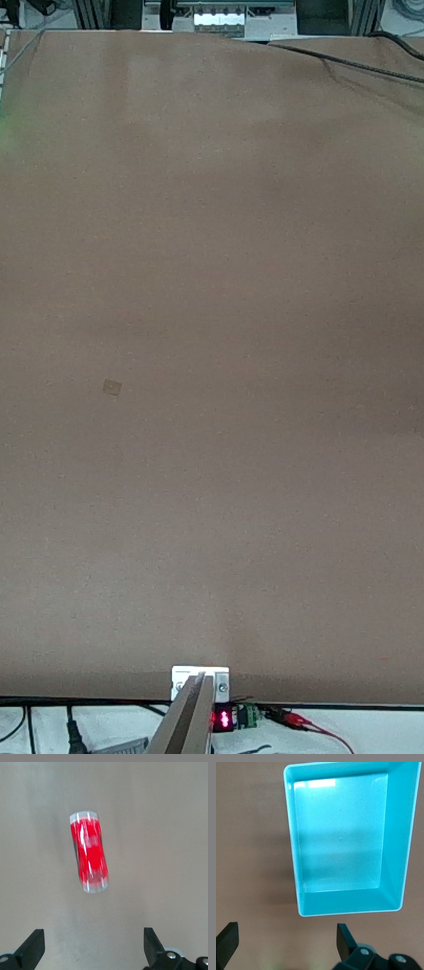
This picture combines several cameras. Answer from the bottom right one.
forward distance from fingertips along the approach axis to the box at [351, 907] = 0.231 metres
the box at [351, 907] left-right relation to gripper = right
